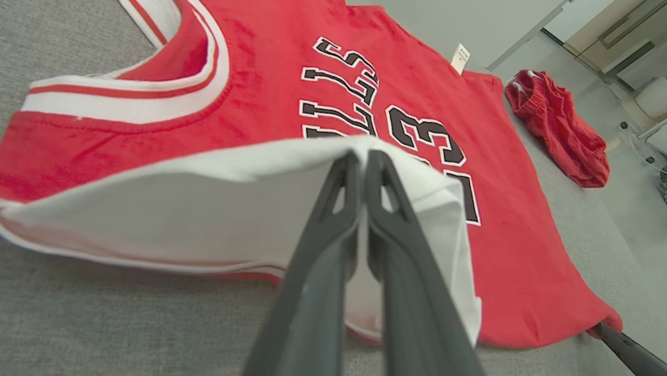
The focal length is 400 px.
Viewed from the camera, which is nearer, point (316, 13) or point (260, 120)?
point (260, 120)

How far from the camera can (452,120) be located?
34.2 centimetres

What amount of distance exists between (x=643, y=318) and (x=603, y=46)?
408.1 cm

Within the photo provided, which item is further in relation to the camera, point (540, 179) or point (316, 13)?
point (540, 179)

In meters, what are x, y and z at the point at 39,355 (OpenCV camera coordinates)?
(-0.094, 0.054, 0.133)

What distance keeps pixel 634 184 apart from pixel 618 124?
0.988 meters

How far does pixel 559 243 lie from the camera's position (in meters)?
0.362

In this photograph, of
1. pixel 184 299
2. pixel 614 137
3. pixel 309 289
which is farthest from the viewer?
pixel 614 137

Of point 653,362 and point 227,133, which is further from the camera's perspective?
point 653,362

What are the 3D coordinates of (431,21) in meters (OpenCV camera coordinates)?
(0.223, -0.374, 0.843)

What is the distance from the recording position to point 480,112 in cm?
40.0

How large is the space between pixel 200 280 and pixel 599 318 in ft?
1.029

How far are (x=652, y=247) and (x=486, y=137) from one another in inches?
83.09

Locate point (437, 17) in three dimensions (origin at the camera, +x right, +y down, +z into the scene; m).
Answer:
(0.234, -0.381, 0.838)

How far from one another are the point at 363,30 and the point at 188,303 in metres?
0.263

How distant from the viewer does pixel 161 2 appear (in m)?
0.209

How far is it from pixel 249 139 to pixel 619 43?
4484 mm

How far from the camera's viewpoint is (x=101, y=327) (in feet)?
0.476

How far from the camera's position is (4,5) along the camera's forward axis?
166 millimetres

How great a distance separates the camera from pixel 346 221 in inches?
3.16

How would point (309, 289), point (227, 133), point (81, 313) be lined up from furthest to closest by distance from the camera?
point (227, 133), point (81, 313), point (309, 289)

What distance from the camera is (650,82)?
3917mm

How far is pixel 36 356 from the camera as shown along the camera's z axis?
13.3 centimetres
